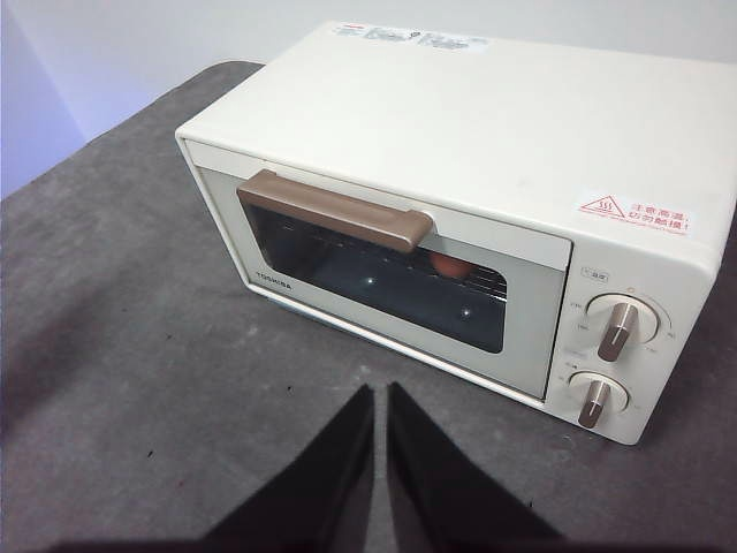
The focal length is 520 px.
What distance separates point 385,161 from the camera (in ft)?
1.079

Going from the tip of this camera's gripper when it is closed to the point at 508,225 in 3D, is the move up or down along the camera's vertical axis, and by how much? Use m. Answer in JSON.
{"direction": "up", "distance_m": 0.057}

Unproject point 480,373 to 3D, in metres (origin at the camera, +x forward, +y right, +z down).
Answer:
(0.406, 0.080, 0.077)

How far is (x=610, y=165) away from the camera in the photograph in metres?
0.296

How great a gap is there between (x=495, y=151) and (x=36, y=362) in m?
0.477

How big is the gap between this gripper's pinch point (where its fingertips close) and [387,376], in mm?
334

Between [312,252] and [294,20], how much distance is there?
0.479 metres

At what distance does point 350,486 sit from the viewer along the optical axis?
8.3 centimetres

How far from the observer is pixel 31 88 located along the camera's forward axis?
108.3cm

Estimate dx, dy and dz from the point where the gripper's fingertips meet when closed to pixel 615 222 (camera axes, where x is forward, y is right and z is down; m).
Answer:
(0.140, 0.119, -0.056)

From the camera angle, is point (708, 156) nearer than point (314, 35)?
Yes

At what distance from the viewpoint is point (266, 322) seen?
0.511m

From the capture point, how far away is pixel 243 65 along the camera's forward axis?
939 millimetres

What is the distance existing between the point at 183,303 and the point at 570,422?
387 millimetres

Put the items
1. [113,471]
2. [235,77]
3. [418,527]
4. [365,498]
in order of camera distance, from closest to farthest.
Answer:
[418,527], [365,498], [113,471], [235,77]

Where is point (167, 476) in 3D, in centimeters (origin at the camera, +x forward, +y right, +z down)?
(41.2, -16.6, 15.9)

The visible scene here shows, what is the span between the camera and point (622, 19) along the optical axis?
594mm

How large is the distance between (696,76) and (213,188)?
0.362 m

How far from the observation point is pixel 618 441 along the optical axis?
0.362 m

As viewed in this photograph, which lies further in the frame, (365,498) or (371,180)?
(371,180)

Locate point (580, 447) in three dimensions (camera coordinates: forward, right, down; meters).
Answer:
(0.390, 0.152, 0.129)

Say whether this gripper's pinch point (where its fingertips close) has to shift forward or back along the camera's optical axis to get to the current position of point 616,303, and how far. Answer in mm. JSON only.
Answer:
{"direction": "forward", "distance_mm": 152}

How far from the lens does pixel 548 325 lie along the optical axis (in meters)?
0.322

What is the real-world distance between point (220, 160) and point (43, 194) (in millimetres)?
478

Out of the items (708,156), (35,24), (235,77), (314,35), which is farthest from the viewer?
(35,24)

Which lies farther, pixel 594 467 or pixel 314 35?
pixel 314 35

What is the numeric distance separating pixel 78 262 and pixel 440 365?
0.450 meters
